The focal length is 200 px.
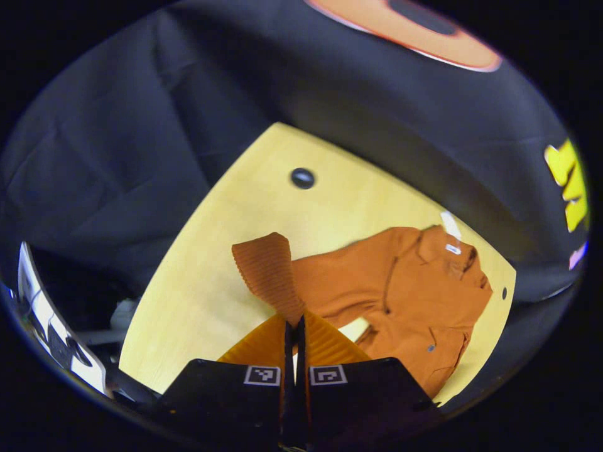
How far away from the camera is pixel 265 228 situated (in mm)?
345

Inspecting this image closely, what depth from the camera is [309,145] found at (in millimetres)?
440

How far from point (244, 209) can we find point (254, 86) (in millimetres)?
295

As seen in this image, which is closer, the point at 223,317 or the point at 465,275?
the point at 223,317

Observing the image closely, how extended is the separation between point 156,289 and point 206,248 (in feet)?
0.41

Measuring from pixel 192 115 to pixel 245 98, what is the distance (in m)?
0.14

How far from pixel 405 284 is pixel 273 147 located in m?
0.43

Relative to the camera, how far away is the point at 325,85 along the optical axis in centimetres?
24.1

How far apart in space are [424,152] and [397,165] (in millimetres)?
96

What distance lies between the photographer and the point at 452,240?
399 millimetres

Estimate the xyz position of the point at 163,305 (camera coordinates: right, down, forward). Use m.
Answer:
(-0.229, 0.149, 0.252)

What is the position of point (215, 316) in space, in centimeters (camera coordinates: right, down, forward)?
(-13.6, 16.2, 26.7)

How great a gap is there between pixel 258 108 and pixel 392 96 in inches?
12.32

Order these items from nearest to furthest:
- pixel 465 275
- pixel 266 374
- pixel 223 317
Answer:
pixel 266 374 < pixel 223 317 < pixel 465 275

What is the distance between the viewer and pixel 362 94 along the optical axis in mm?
229

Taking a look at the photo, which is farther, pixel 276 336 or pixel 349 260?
pixel 349 260

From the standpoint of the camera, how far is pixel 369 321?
0.991 feet

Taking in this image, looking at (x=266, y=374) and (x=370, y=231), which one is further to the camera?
(x=370, y=231)

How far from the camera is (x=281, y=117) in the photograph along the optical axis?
411mm

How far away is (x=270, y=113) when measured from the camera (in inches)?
15.86

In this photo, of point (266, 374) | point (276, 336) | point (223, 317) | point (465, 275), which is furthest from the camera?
point (465, 275)

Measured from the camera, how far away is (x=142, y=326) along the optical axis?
0.727ft

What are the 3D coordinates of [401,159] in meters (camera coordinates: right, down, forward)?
(0.200, -0.153, 0.347)
